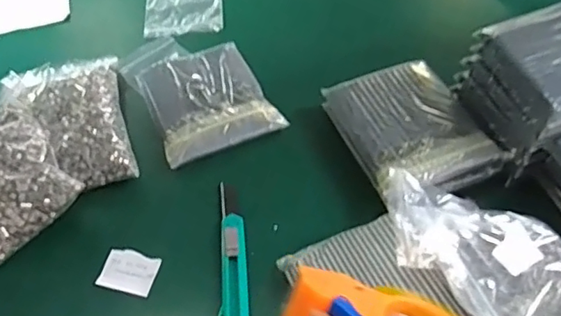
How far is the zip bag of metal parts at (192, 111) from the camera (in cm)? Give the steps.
Edge pixels: (164, 37), (224, 148)
Real size ≈ 16.8 cm
Size in pixels = √((224 - 164)² + (148 - 37)²) = 126 px
Focal length ≈ 550 px
Distance from the camera = focal length · real size / size in pixels = 550 · 16.8 / 126 = 73.3 cm
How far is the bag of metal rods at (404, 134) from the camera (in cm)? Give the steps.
Edge pixels: (375, 71), (455, 190)
Real size ≈ 16.9 cm
Size in pixels = √((455 - 375)² + (190 - 71)²) = 143 px
Distance from the camera = focal length · real size / size in pixels = 550 · 16.9 / 143 = 65.0 cm
